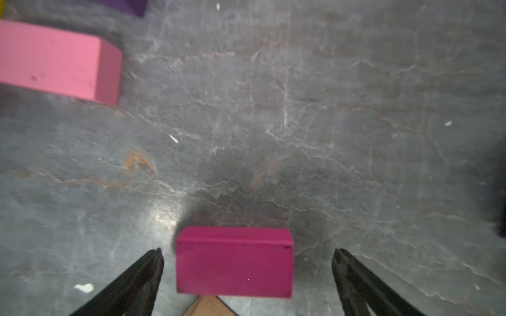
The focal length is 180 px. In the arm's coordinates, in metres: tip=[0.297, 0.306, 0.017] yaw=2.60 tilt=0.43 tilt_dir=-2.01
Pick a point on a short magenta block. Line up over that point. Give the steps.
Short magenta block: at (234, 262)
Spot straight below the gripper: (248, 258)
Gap right in the picture ~ -0.007 m
Gap up in the picture ~ 0.002 m
Picture right, in the arm's axes = (cos(yaw), sin(yaw)) = (cos(2.60), sin(2.60)) = (-0.857, 0.516)
Picture up, in the arm's axes = (-sin(yaw), cos(yaw)) = (-0.516, -0.857)
Move = gap right * picture right + gap up * picture up = -0.007 * (-0.857, 0.516) + 0.002 * (-0.516, -0.857) = (0.005, -0.005) m
Target = tip + move = (0.297, 0.306) + (0.005, -0.005) = (0.302, 0.301) m
Distance to move = sqrt(0.005**2 + (-0.005)**2) = 0.007 m
Lined up already (within 0.02 m)? 0.007 < 0.02, so yes
